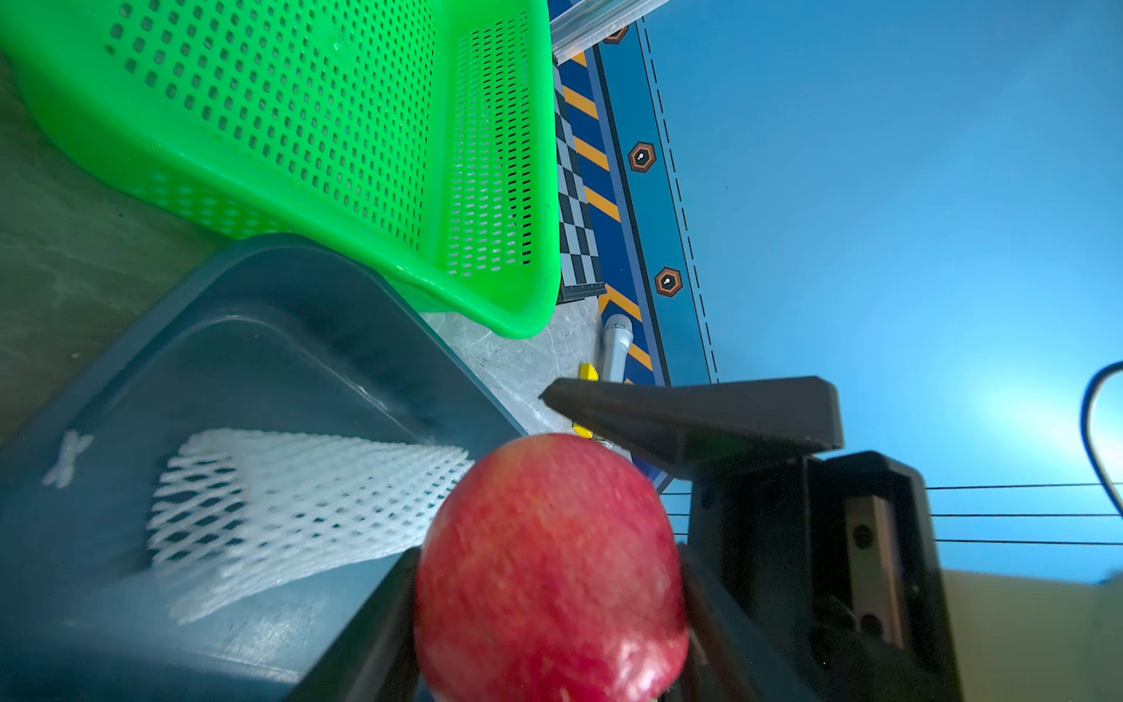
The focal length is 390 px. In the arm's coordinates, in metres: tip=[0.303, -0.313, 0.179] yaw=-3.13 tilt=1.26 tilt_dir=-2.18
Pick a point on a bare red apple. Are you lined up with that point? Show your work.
Bare red apple: at (550, 565)
Spot straight below the gripper: (216, 553)
Gap right in the image ≈ -0.021 m, ignoring height (the point only appears right of the landing spot because of the viewpoint)
Gap up in the image ≈ 0.002 m
Image right, in the arm's axes = (cos(yaw), sin(yaw)) = (cos(-3.13), sin(-3.13)) = (-1.000, -0.012)
Image up, in the arm's axes = (-sin(yaw), cos(yaw)) = (0.012, -1.000)
Move = gap right · image right + gap up · image up = -0.021 · (-1.000, -0.012) + 0.002 · (0.012, -1.000) = (0.021, -0.002) m
Goal = tip + move = (0.303, -0.313) + (0.021, -0.002) = (0.324, -0.315) m
Distance to move = √(0.021² + (-0.002)²) = 0.021 m
Lined up (within 0.02 m)? 0.021 ≥ 0.02, so no
